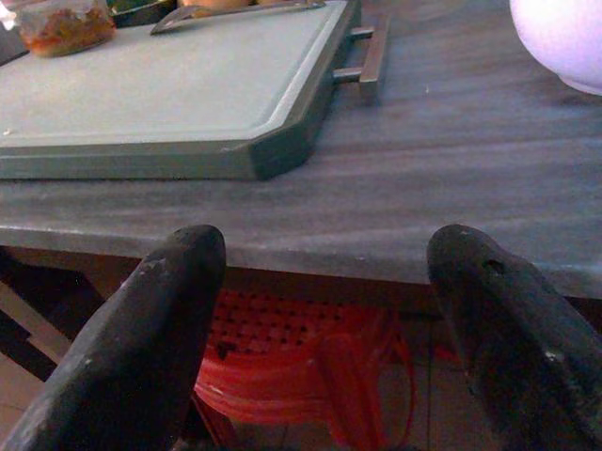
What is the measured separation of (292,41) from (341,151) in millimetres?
141

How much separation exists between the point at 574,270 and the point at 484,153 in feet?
0.236

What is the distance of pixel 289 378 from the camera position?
17.14 inches

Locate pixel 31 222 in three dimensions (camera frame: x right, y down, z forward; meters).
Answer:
(-0.145, -0.002, 0.207)

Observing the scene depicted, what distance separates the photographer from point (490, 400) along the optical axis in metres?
0.072

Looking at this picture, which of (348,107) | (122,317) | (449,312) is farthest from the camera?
(348,107)

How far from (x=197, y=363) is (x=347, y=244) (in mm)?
89

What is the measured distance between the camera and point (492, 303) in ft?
0.229

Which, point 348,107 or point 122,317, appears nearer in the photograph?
point 122,317

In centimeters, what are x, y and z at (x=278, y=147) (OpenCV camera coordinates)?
(-1.3, -3.9, 19.4)

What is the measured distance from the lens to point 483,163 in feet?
0.582

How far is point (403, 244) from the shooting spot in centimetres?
15.1

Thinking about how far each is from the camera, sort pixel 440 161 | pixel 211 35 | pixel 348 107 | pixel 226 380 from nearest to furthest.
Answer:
pixel 440 161
pixel 348 107
pixel 211 35
pixel 226 380

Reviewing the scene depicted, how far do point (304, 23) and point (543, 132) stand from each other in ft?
0.734

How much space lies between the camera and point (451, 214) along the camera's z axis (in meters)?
0.158

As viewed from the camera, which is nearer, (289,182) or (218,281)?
(218,281)

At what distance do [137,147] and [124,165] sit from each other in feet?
0.042

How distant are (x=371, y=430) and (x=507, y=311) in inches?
22.08

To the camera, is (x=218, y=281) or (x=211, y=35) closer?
(x=218, y=281)

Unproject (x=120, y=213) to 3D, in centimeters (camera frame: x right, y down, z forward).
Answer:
(-9.4, -0.6, 19.9)

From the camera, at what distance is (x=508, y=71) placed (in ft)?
0.791

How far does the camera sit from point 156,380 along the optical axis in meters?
0.063

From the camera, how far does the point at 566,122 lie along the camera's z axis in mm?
189
